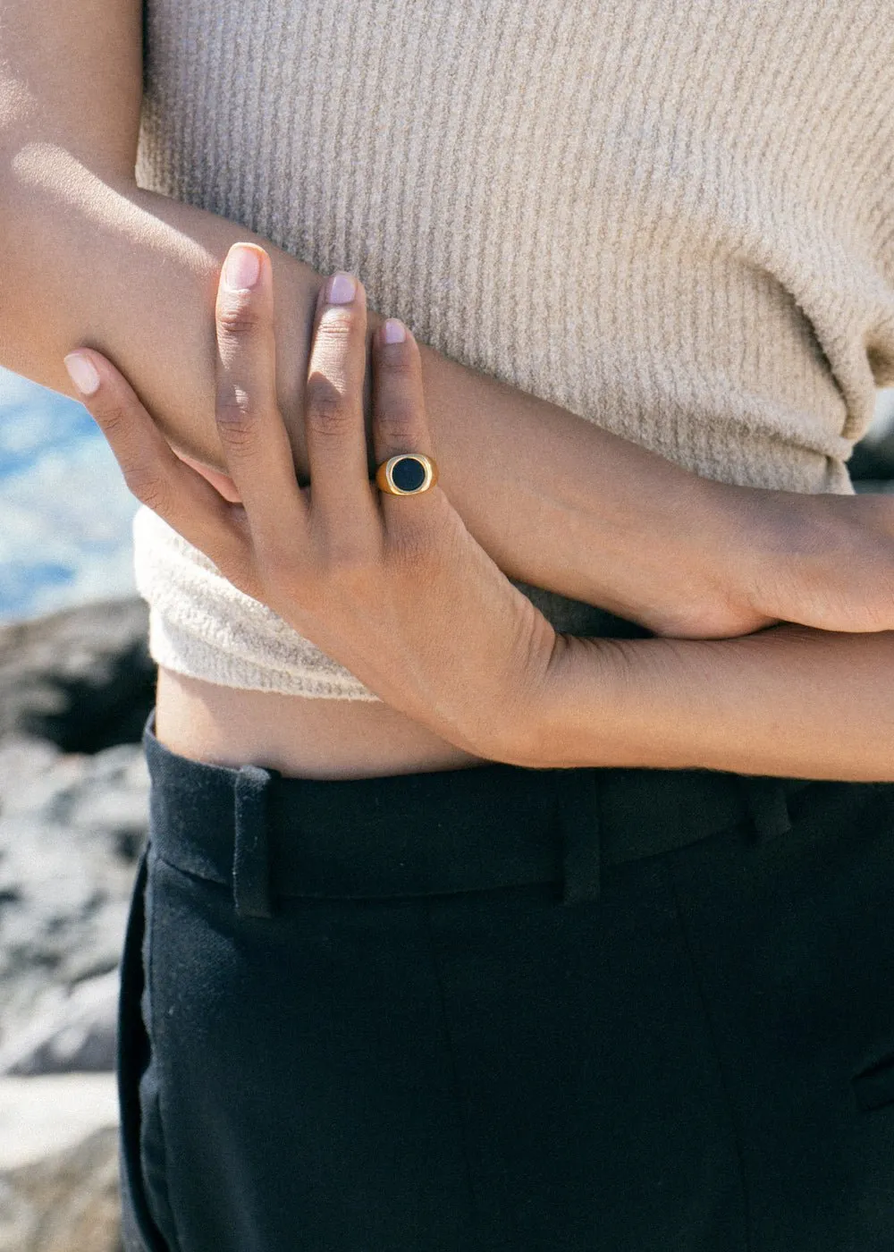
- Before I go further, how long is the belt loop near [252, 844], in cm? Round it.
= 5
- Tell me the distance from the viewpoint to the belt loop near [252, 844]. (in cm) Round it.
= 70
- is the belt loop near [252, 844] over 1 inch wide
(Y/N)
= N.
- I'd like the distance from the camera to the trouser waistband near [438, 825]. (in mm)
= 692
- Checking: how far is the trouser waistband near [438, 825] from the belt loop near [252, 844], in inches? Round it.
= 3
